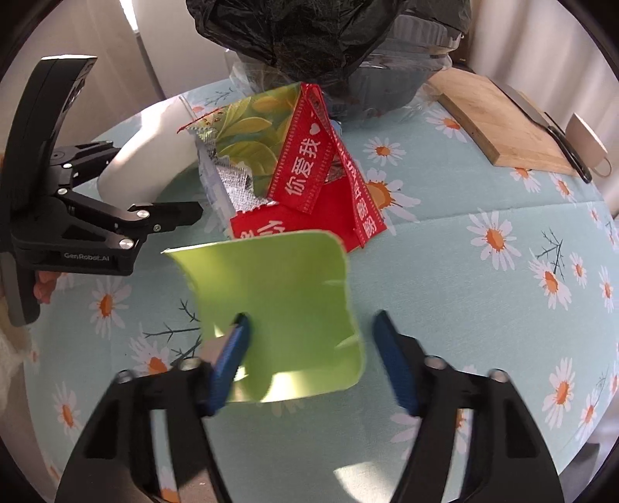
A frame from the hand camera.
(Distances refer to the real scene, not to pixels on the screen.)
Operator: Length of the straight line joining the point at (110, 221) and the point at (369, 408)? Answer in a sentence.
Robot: The real-world distance between the point at (110, 221) and the point at (369, 408) is approximately 17.2 centimeters.
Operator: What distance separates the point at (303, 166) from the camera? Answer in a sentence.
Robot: The point at (303, 166) is at a depth of 12.4 centimeters.
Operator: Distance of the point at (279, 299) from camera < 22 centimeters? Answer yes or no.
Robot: yes
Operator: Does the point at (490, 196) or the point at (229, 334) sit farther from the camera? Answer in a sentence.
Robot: Measured from the camera, the farther of the point at (490, 196) and the point at (229, 334) is the point at (490, 196).
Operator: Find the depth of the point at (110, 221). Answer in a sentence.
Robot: Measured from the camera, the point at (110, 221) is 9.6 centimeters away.
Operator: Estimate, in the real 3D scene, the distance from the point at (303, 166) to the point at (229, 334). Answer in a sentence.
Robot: Going straight from the point at (303, 166) to the point at (229, 334) covers 9.4 centimeters.
